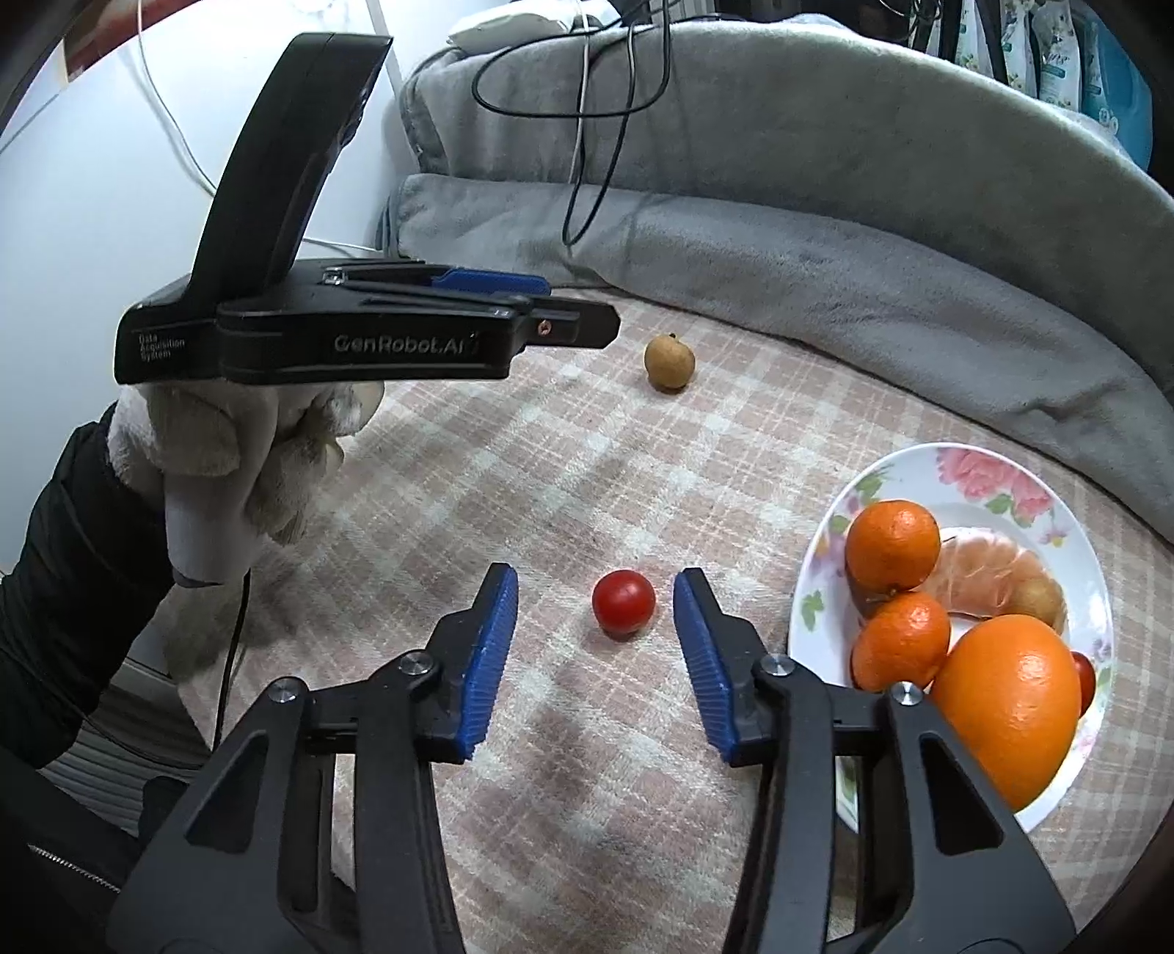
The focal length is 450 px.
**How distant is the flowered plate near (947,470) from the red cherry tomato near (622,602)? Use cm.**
15.9 cm

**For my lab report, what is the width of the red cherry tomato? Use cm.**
2.6 cm

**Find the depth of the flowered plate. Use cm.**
15.9 cm

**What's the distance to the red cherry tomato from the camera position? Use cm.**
16.5 cm

